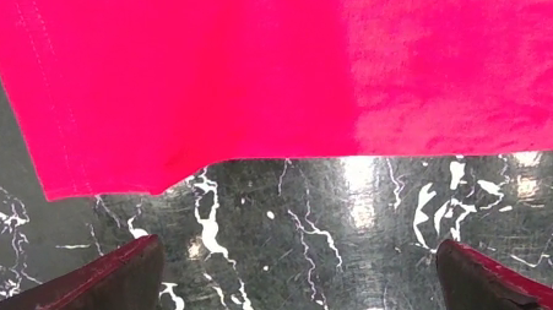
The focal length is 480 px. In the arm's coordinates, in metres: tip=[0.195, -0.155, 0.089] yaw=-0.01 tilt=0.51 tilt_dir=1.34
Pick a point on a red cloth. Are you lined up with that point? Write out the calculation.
Red cloth: at (173, 32)
Spot straight below the gripper: (282, 167)
Error right in the picture ≈ -0.045 m
Error up in the picture ≈ 0.061 m
Picture right, in the arm's axes = (cos(yaw), sin(yaw)) = (cos(-0.01), sin(-0.01)) = (1.000, -0.010)
Picture up, in the arm's axes = (-sin(yaw), cos(yaw)) = (0.010, 1.000)
Move = error right * picture right + error up * picture up = -0.045 * (1.000, -0.010) + 0.061 * (0.010, 1.000) = (-0.044, 0.061) m
New position = tip + move = (0.195, -0.155) + (-0.044, 0.061) = (0.151, -0.094) m
Length of the move = sqrt((-0.044)^2 + 0.061^2) = 0.075 m
Lined up (within 0.02 m)? 0.075 >= 0.02, so no
